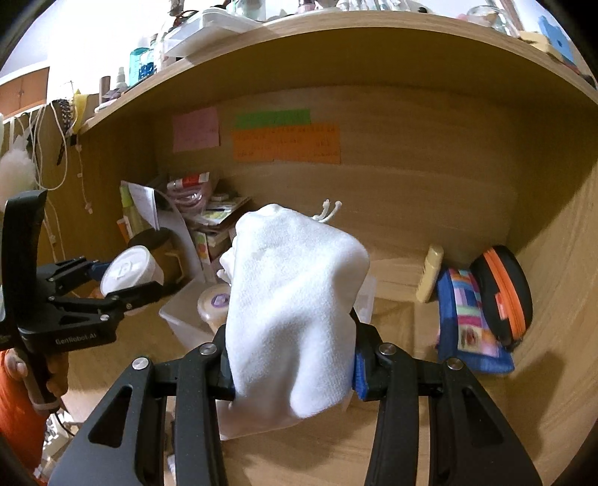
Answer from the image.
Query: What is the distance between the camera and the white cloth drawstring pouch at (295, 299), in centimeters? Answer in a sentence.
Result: From where the picture was taken, the white cloth drawstring pouch at (295, 299) is about 8.5 centimeters away.
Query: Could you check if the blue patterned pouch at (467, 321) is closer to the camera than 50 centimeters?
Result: Yes
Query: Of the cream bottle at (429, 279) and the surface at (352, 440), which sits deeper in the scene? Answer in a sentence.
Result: Between the cream bottle at (429, 279) and the surface at (352, 440), the object deeper in the scene is the cream bottle at (429, 279).
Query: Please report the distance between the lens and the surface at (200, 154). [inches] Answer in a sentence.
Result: The surface at (200, 154) appears at a camera distance of 17.2 inches.
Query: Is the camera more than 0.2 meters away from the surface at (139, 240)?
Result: Yes
